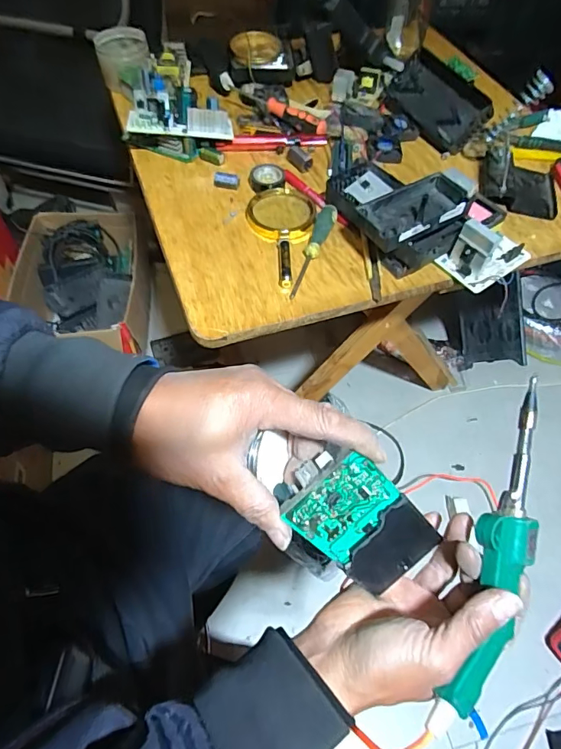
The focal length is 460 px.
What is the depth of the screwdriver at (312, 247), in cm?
57.2
